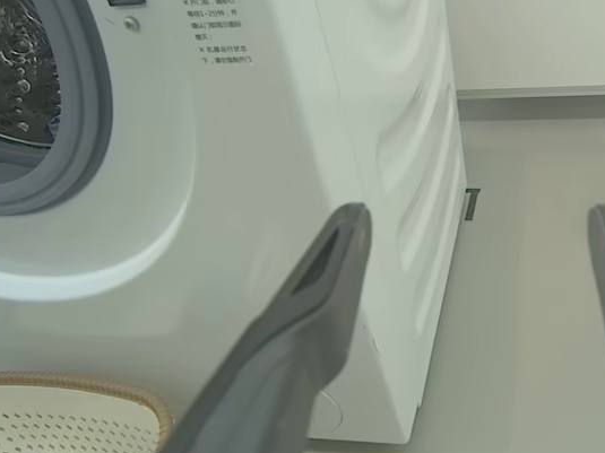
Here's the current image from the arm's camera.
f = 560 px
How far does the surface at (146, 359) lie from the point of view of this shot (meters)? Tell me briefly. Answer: The surface at (146, 359) is at a depth of 0.573 meters.
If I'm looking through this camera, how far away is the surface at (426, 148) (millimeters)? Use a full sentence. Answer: The camera sees the surface at (426, 148) at a depth of 633 millimeters.
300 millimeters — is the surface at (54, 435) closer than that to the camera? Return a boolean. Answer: False
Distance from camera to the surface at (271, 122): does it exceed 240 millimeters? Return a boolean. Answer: True
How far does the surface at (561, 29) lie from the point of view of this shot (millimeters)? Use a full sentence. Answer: The camera is separated from the surface at (561, 29) by 926 millimeters.
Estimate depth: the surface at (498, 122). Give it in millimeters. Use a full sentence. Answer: Along the camera's viewing axis, the surface at (498, 122) is 1122 millimeters out.
